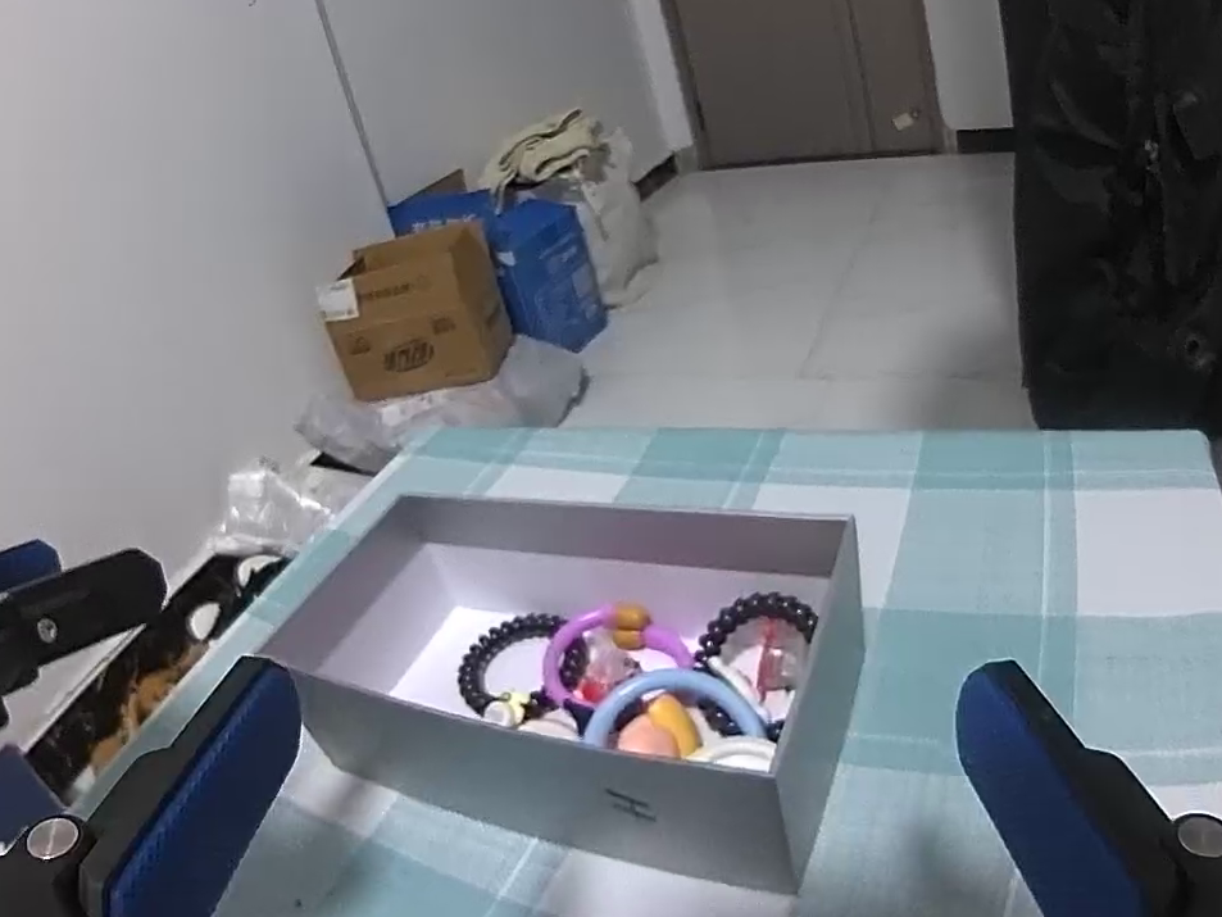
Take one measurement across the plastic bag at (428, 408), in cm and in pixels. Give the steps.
Actual span ≈ 49.2 cm
Opposite edges: (307, 440), (584, 369)
Span in the image = √((584 − 307)² + (440 − 369)²) = 286 px
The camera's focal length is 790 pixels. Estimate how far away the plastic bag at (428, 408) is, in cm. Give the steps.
Distance from the camera = focal length × actual span ÷ span in the image = 790 × 49.2 ÷ 286 = 135.9 cm
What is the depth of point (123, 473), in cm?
97.7
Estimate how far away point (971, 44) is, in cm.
201.5
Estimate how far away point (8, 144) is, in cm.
75.9
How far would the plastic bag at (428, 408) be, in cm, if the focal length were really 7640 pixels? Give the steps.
Distance from the camera = focal length × actual span ÷ span in the image = 7640 × 49.2 ÷ 286 = 1314.3 cm
